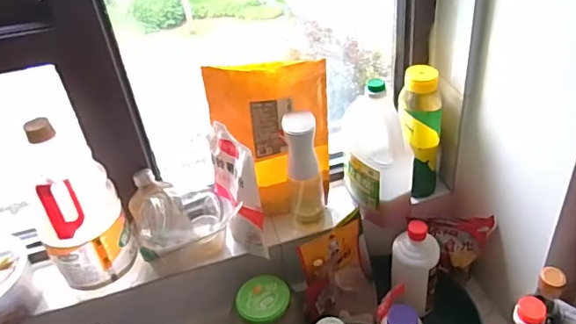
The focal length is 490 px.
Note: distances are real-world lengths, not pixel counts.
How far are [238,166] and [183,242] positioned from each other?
6.07 inches

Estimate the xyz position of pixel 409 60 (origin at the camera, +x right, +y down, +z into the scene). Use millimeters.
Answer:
(210, -176, 814)

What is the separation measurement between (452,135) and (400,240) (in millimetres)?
201

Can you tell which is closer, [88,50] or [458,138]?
[88,50]

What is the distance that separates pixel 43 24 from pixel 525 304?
27.60 inches

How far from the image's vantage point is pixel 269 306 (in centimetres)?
79.6

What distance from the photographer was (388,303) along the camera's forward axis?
2.502 ft

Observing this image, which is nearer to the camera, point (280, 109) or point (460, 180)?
point (280, 109)

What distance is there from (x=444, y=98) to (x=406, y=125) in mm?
80

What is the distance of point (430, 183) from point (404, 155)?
6.15 inches

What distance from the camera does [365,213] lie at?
2.827 ft

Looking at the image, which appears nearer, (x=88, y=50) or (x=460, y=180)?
(x=88, y=50)

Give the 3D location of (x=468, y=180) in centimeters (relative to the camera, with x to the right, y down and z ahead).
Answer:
(32.2, 3.2, 84.8)

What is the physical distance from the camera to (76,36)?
26.39 inches

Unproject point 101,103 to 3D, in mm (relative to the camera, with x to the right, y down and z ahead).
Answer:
(-263, -87, 728)

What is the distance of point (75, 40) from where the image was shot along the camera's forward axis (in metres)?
0.675

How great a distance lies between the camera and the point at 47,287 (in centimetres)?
83.1

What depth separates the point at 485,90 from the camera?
727 mm

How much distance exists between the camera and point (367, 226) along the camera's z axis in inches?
34.61

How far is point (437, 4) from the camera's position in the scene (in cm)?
76.4

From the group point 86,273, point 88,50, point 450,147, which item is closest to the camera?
point 88,50

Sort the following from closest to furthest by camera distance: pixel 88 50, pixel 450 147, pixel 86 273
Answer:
pixel 88 50 < pixel 86 273 < pixel 450 147

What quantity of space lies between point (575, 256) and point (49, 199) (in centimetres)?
74.8
